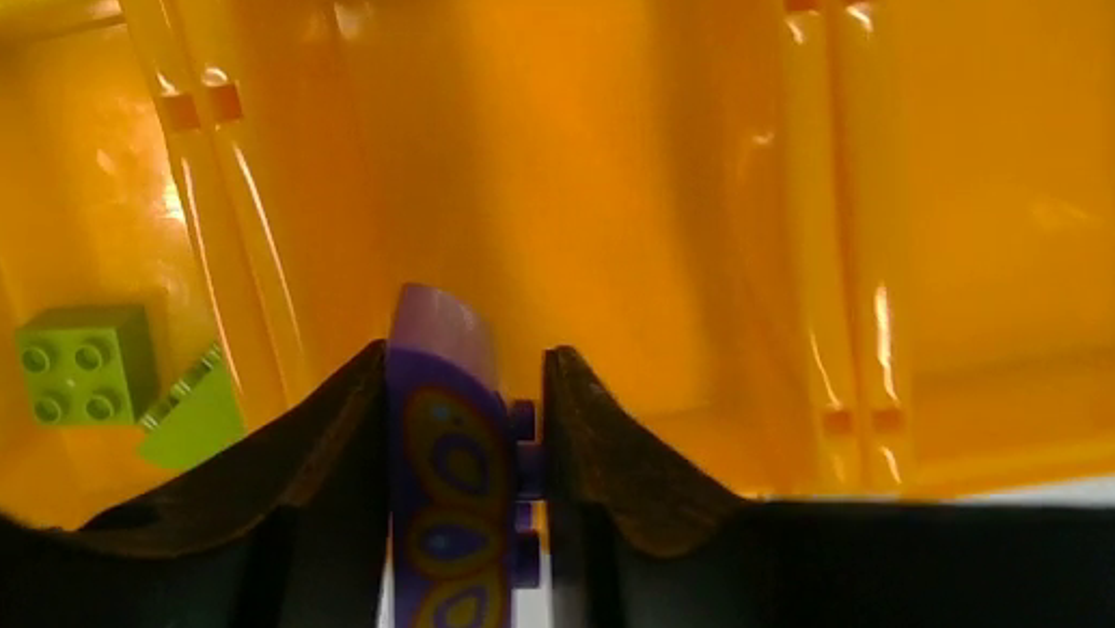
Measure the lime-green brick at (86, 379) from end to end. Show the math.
Physical size: about 3.5 cm
Opposite edges: (84, 306), (88, 423)
Size in pixels = sqrt((88 - 84)^2 + (423 - 306)^2) = 117 px
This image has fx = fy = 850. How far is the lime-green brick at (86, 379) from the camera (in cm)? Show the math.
Distance from the camera = focal length * physical size / size in pixels = 850 * 3.5 / 117 = 25.4 cm
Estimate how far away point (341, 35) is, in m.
0.231
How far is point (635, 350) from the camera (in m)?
0.254
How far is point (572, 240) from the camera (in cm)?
24.6
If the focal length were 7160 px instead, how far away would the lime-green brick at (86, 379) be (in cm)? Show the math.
Distance from the camera = focal length * physical size / size in pixels = 7160 * 3.5 / 117 = 214.2 cm
